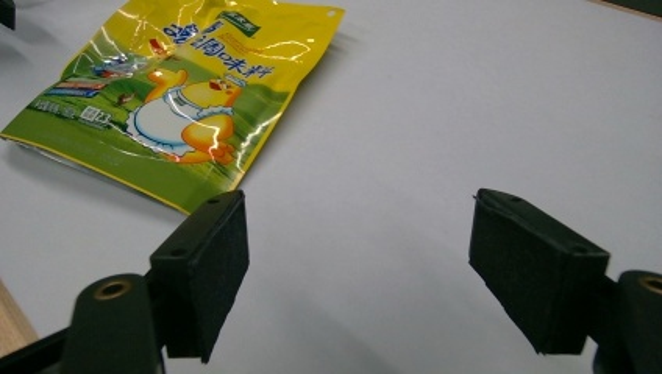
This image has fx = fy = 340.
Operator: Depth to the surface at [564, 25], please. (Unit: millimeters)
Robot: 322 millimeters.
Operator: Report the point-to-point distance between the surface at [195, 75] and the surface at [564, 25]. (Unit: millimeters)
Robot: 338 millimeters.
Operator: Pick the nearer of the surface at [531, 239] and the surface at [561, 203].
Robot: The surface at [531, 239].
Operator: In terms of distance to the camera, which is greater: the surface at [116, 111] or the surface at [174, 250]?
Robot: The surface at [116, 111].
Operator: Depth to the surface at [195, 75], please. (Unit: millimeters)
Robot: 214 millimeters.
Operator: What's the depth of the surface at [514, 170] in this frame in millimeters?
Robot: 207 millimeters.
